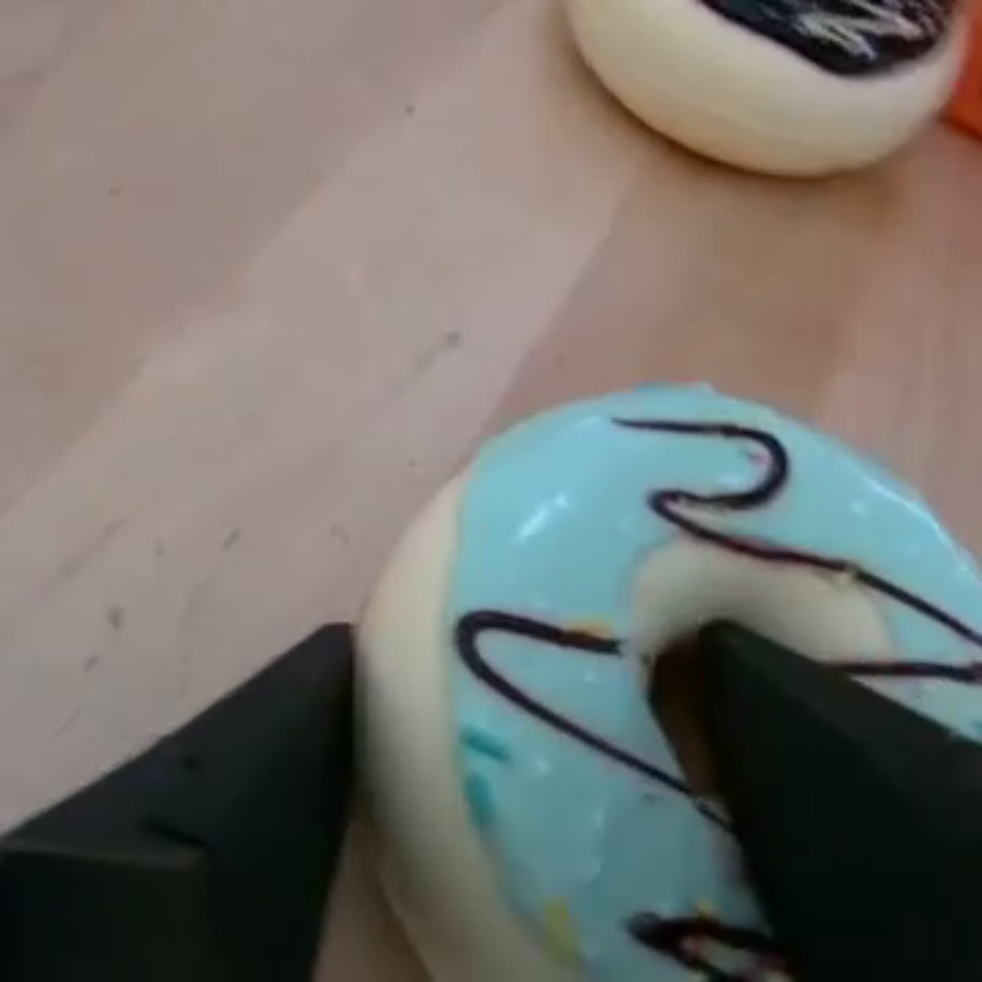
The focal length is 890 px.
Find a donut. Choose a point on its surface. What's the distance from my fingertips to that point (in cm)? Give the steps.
Where the fingertips would meet: at (525, 654), depth: about 11.0 cm
Donut: at (792, 85), depth: about 16.3 cm
Forward = object depth - fingertip depth = 16.3 - 11.0 = 5.3 cm
Right of the fingertips: about 5.5 cm
Down from the fingertips: about -9.6 cm
Distance = sqrt(forward^2 + right^2 + down^2) = sqrt(5.3^2 + 5.5^2 + (-9.6)^2) = 12.3 cm
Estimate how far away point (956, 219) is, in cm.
18.1
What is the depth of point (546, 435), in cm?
10.7
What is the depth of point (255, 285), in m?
0.138
